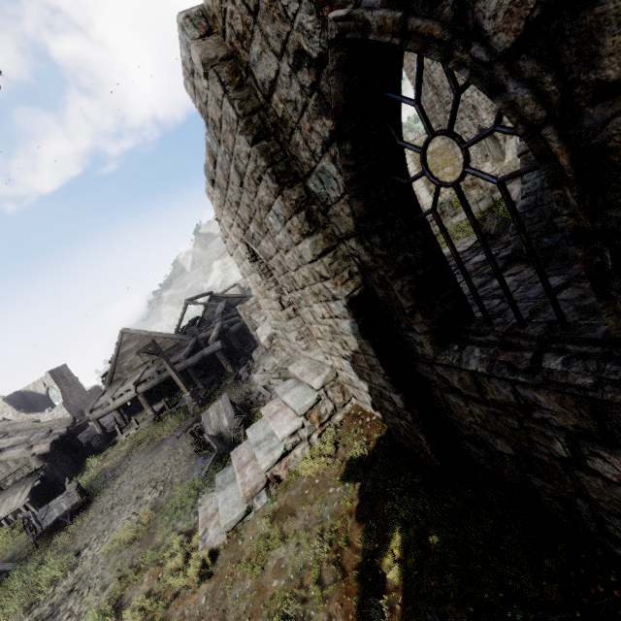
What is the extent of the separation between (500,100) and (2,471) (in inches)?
1067

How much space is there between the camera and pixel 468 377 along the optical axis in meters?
3.55

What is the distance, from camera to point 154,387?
23.1m

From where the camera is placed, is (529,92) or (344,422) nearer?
(529,92)

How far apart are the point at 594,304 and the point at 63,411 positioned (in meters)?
45.6

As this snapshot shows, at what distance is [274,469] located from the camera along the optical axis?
25.6ft

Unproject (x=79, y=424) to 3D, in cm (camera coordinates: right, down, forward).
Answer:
(-2418, 1191, 3244)

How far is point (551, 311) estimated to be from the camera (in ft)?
16.4

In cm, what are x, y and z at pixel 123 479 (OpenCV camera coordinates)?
(-867, 786, 1441)

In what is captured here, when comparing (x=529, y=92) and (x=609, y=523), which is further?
(x=609, y=523)

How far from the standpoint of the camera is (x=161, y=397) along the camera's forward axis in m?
23.2

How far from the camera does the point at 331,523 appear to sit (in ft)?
19.2

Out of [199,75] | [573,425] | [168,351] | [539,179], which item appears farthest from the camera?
[168,351]

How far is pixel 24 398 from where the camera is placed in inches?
1512

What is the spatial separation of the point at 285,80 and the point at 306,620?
7426 mm

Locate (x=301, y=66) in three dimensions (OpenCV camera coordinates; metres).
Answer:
(-0.09, -2.31, 2.94)

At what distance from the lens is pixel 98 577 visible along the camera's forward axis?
8.55 metres

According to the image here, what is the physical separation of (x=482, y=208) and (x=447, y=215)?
1.66 m

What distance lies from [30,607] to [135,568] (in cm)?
432

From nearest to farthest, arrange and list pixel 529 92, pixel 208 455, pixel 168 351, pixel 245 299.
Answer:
pixel 529 92 → pixel 208 455 → pixel 168 351 → pixel 245 299

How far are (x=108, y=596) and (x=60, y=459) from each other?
1718 cm

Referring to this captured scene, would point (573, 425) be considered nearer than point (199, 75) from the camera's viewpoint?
Yes

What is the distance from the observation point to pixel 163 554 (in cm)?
800
